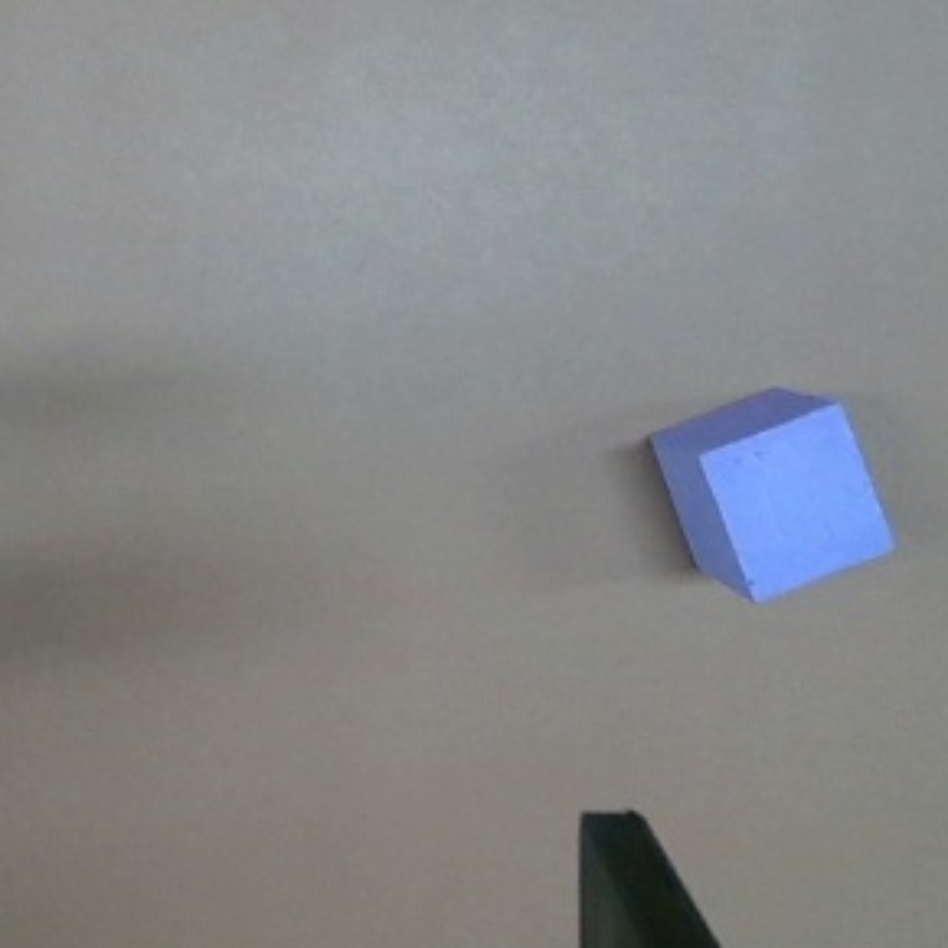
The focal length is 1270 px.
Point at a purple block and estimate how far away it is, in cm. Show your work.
Pixel: (769, 482)
Edges: (685, 526), (862, 458)
Apparent size = √((862 - 685)² + (526 - 458)²) = 190 px
Real size ≈ 7.1 cm
Distance = focal length × real size / apparent size = 1270 × 7.1 / 190 = 47.5 cm
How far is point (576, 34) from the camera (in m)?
0.512
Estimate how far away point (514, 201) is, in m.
0.517
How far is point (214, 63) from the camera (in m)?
0.507
